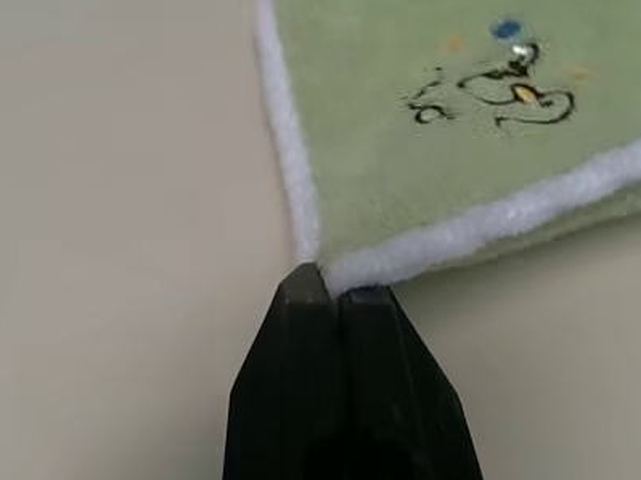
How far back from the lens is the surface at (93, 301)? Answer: 19.1 cm.
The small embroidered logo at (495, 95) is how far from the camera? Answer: 16.6 cm.
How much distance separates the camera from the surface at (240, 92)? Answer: 22.9 cm.
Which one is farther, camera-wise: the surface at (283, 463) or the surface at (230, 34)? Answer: The surface at (230, 34).
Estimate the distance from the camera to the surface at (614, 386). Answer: 15.7 cm.
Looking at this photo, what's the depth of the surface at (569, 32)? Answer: 17.4 cm.
